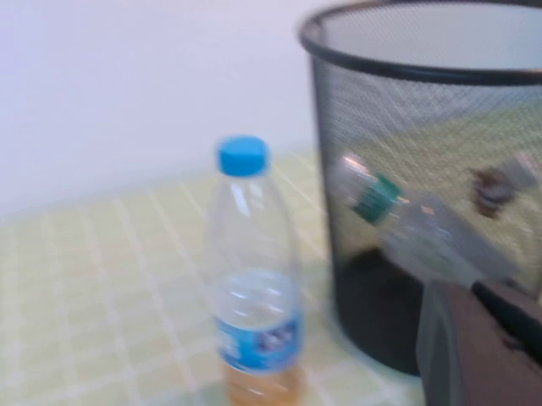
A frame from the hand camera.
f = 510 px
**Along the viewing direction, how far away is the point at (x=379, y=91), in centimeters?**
about 31.4 centimeters

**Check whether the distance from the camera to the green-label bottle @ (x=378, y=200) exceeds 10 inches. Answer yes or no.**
yes

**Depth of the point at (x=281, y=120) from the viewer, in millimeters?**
about 797 millimeters

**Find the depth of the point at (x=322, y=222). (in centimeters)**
about 64.6 centimeters

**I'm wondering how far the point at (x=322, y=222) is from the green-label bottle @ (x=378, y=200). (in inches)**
about 11.0 inches

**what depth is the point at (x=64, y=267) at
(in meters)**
about 0.592 meters

